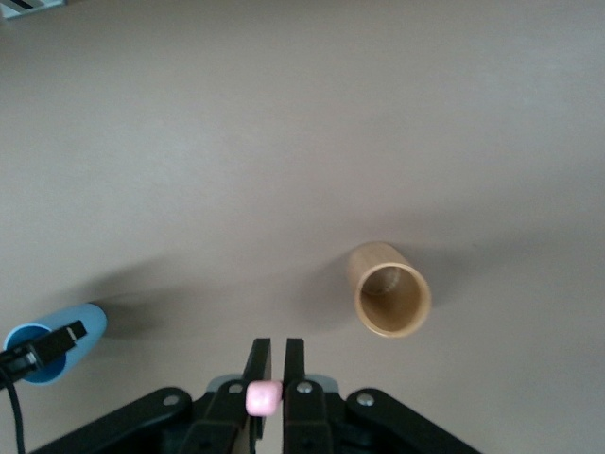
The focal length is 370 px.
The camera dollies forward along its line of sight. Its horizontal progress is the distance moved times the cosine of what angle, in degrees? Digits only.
81
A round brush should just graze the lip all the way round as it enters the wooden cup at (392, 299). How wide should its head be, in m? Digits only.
0.073
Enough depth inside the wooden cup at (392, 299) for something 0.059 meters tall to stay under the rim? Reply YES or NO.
YES
